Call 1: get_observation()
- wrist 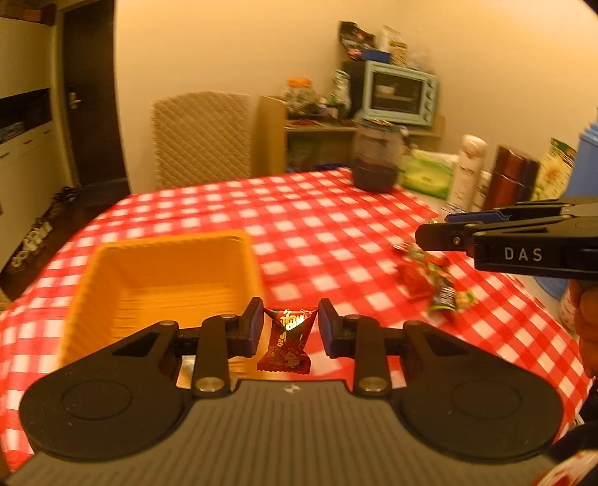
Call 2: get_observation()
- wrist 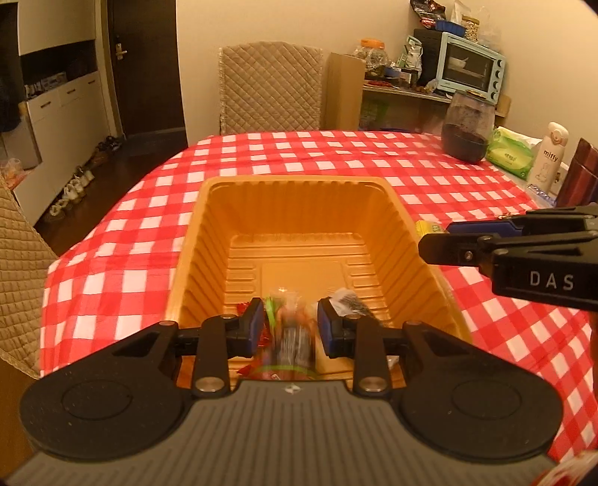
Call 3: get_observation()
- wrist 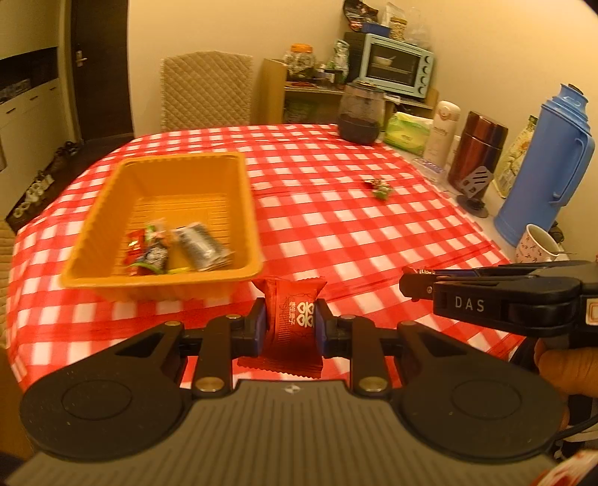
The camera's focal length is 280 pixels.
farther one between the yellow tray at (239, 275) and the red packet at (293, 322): the yellow tray
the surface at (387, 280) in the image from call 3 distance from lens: 34.0 cm
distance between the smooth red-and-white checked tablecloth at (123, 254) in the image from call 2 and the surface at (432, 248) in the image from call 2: 31.4 cm
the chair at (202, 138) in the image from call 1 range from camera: 110.2 cm
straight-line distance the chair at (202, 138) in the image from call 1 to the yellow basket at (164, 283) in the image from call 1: 92.1 cm
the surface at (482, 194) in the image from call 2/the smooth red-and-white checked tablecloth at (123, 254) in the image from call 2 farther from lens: the surface at (482, 194) in the image from call 2
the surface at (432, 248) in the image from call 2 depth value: 14.5 cm
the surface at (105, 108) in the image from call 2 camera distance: 223.8 cm
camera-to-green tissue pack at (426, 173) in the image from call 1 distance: 65.4 cm
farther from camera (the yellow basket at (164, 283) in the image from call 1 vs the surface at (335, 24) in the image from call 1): the surface at (335, 24) in the image from call 1
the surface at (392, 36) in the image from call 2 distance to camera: 109.3 cm
